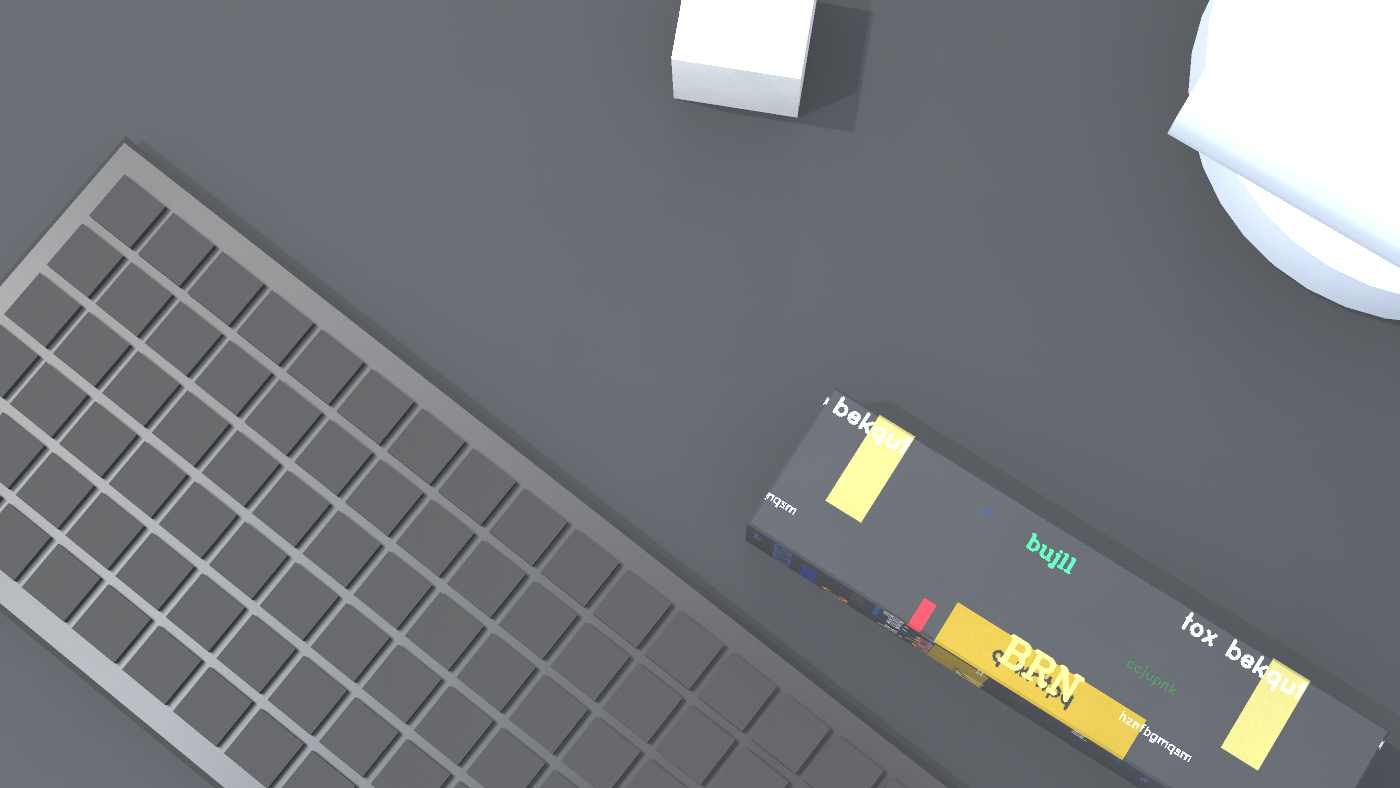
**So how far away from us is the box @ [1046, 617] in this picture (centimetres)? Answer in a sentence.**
The camera's distance to the box @ [1046, 617] comes out to 68.0 cm.

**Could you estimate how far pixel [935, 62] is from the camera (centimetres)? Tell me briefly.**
The distance between the lens and pixel [935, 62] is 74.8 cm.

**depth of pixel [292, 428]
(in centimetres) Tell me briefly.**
The distance between the lens and pixel [292, 428] is 71.1 cm.

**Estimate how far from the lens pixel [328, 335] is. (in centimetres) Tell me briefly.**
The camera's distance to pixel [328, 335] comes out to 71.6 cm.

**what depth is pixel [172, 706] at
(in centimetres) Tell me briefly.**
The scene depth at pixel [172, 706] is 69.8 cm.

